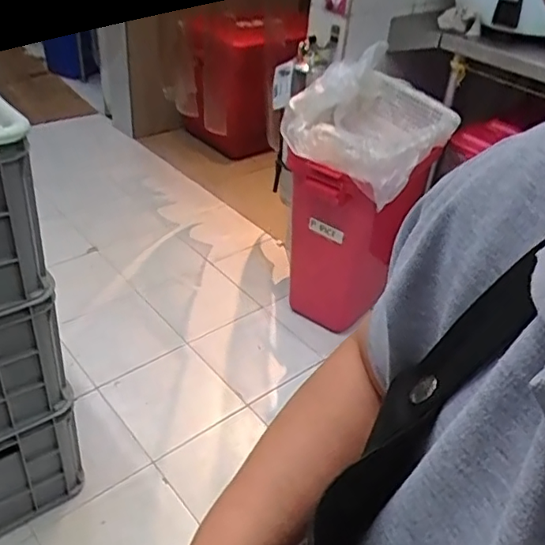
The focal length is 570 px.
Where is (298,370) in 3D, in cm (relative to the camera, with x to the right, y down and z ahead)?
(8.2, 30.6, 178.5)

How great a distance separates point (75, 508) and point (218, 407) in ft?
1.726

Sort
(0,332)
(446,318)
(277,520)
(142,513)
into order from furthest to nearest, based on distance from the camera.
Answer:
(142,513) → (0,332) → (277,520) → (446,318)

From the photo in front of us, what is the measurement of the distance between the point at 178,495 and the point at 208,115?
46.75 inches

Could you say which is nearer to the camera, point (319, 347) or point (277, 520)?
point (277, 520)

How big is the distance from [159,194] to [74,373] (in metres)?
1.261

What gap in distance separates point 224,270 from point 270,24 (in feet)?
3.053

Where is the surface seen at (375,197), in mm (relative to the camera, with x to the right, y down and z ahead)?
(260, -190, 1448)

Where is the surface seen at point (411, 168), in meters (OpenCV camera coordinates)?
(0.356, -0.267, 1.472)

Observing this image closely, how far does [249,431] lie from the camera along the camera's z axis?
60.69 inches

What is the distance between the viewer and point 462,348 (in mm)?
230

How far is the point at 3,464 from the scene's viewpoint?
116.1 centimetres

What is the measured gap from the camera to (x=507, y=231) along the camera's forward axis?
223mm

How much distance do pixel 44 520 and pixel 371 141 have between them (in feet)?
3.951

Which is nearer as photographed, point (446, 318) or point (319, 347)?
point (446, 318)

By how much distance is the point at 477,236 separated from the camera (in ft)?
0.769

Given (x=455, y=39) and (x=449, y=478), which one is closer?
(x=449, y=478)

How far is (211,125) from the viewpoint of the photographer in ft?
6.466

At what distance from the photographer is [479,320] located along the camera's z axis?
227 mm

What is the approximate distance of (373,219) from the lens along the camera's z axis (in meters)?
1.562

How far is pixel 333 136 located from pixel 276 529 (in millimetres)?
1203

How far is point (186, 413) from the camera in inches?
67.65

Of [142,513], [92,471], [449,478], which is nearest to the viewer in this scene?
[449,478]
